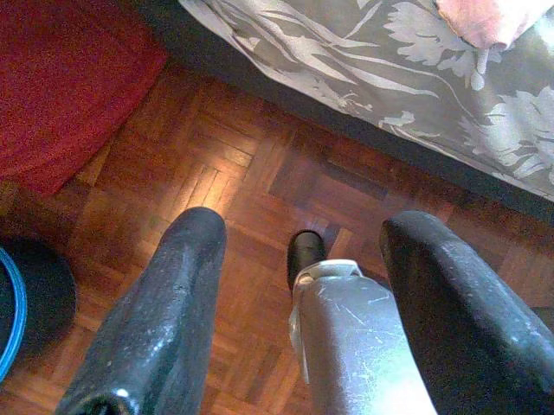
Point to the parquet floor, then give the depth in millimetres. <225, 173>, 662 millimeters
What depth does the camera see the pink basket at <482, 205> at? I can't see the pink basket here.
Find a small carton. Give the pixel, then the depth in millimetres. I don't see the small carton anywhere in the frame.
Say the depth of the point at <286, 180>. 659 millimeters
Need depth of the point at <510, 94> from the camera. 281 millimeters
